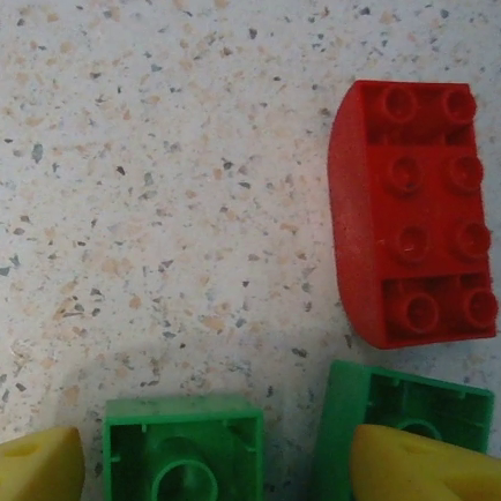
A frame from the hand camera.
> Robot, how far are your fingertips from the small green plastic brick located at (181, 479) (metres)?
0.011 metres
